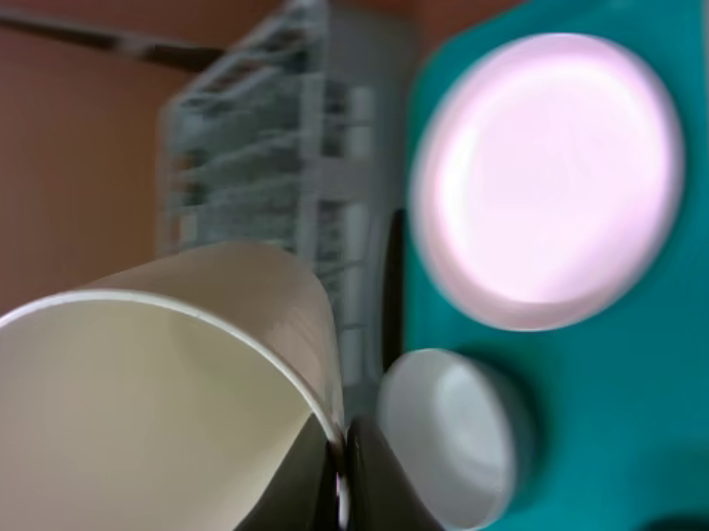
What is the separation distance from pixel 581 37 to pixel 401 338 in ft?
0.85

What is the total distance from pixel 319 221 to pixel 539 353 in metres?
0.19

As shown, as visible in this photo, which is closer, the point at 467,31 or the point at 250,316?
the point at 250,316

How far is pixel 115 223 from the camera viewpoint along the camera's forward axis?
0.88m

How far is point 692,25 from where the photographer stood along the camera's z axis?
0.25 m

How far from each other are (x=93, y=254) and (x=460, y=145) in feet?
2.46

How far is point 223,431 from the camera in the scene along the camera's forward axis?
0.437ft

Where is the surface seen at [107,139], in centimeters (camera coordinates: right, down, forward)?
(-45.6, -23.3, 86.6)

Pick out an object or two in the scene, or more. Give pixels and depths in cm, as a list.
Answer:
- cup [139, 398]: 12.5 cm

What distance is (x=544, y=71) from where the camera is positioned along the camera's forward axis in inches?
11.97

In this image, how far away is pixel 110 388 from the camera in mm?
119

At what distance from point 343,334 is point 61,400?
0.30 metres

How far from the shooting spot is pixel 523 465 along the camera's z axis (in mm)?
310

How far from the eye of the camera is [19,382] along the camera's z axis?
97mm

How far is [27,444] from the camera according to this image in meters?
0.10

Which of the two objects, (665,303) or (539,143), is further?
(539,143)

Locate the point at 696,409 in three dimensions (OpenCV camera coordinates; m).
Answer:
(0.173, 0.073, 0.247)

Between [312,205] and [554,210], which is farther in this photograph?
[312,205]
